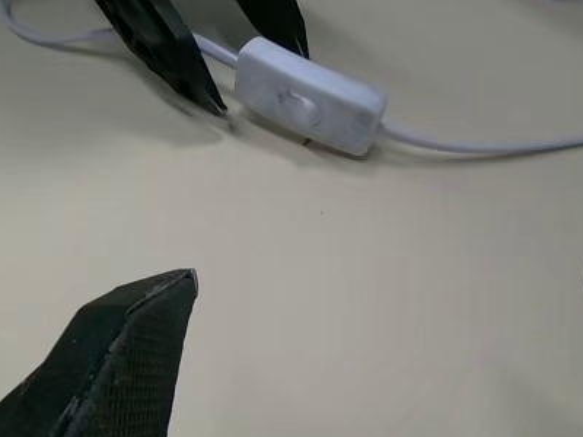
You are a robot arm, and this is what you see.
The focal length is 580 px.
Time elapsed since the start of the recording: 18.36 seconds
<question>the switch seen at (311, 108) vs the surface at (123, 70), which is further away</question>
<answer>The surface at (123, 70)</answer>
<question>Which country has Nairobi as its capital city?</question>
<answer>Nairobi is the capital city of Kenya.</answer>
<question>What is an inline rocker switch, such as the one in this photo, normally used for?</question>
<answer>It is normally used to turn an electrical device, such as a lamp, on or off.</answer>
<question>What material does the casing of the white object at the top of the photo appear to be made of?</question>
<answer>The casing appears to be made of hard plastic.</answer>
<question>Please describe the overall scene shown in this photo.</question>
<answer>A white inline switch on a white cord rests on a pale, plain surface. Black gripper fingers reach in from the top edge and the lower left corner. The rest of the surface is mostly empty, with soft shadows across it.</answer>
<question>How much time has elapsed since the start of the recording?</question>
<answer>The elapsed time is 18.36 seconds.</answer>
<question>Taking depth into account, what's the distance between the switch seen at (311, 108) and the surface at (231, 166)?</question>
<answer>Roughly 4.1 cm</answer>
